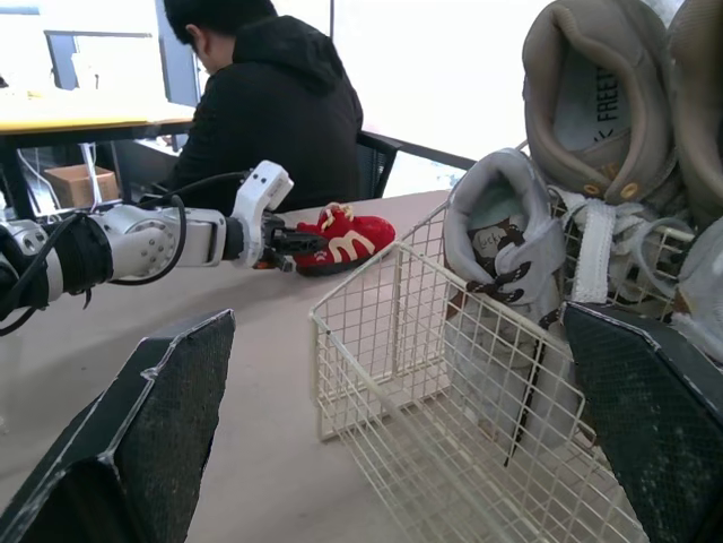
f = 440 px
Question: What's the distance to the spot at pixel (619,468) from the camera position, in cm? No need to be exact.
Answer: Its depth is about 8 centimetres.

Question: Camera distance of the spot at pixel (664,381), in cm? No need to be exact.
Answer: Roughly 7 centimetres from the viewpoint.

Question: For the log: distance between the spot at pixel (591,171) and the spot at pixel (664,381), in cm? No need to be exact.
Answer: Around 19 centimetres, point to point.

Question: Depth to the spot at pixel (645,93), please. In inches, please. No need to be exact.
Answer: That's 8 inches.

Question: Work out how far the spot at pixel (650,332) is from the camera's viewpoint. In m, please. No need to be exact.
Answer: Looks like 0.07 metres.

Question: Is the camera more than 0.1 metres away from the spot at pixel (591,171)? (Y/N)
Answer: Y.

